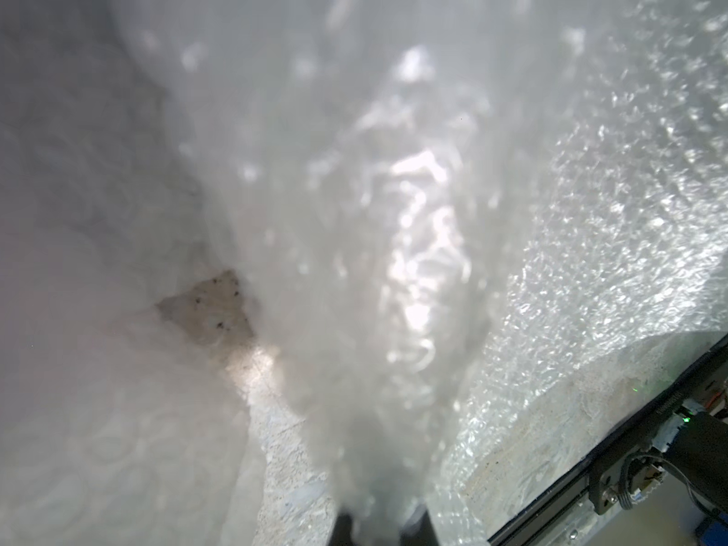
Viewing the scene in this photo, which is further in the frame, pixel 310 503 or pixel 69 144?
pixel 310 503

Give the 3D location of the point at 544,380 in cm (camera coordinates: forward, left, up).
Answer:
(18.7, -11.4, -6.4)

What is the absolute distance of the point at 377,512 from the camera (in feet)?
0.220

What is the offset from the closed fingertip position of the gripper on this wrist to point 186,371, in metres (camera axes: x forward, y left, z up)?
(0.019, 0.068, 0.018)

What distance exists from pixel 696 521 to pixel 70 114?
2.636 feet

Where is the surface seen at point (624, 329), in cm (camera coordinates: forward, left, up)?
(20.3, -18.1, -3.7)

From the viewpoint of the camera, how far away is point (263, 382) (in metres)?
0.127

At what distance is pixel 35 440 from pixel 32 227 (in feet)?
0.217

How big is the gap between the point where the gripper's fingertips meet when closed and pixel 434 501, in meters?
0.119

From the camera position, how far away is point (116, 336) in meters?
0.099

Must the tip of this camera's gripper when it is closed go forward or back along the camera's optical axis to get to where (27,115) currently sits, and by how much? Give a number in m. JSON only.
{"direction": "back", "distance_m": 0.021}

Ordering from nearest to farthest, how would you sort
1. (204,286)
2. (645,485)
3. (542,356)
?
(204,286) < (542,356) < (645,485)

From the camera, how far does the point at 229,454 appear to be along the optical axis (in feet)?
0.424

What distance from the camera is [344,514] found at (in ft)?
0.217

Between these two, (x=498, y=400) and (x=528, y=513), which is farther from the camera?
(x=528, y=513)

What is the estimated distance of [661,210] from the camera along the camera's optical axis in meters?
0.150

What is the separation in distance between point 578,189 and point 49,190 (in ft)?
0.586

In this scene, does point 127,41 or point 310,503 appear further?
point 310,503

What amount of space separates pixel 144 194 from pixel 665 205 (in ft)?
0.738

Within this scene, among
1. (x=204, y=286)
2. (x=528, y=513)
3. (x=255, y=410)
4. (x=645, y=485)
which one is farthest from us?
(x=645, y=485)

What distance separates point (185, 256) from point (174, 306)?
1.7 cm

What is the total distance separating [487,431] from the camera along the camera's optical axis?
18.4cm

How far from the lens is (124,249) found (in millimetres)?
90

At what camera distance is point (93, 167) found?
0.268 feet

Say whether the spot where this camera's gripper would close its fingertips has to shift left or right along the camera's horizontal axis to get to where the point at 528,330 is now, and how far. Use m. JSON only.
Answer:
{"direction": "right", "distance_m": 0.083}

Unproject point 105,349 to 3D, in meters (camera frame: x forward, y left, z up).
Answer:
(0.099, 0.080, -0.022)

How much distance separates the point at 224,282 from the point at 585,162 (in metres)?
0.149
